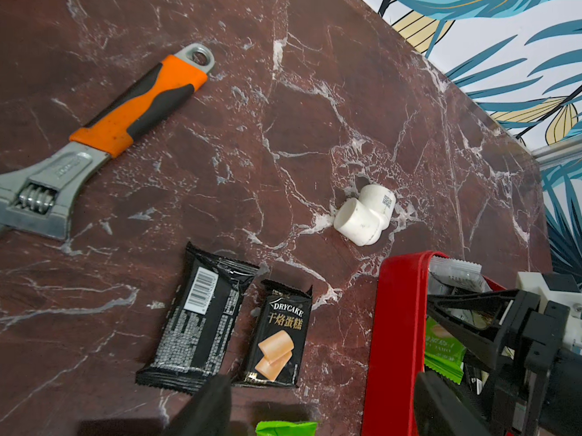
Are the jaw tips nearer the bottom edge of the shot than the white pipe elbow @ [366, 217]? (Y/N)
Y.
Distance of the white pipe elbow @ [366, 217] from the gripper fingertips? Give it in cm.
19.3 centimetres.
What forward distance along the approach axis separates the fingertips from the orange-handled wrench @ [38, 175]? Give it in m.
0.097 metres.
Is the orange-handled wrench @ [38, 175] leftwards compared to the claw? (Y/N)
Y.
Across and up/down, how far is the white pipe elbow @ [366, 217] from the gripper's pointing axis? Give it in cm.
Right by 4.3 centimetres / down by 3.5 centimetres.
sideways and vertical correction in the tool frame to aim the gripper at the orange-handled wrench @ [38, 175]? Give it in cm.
Left by 16.0 centimetres / up by 3.3 centimetres.
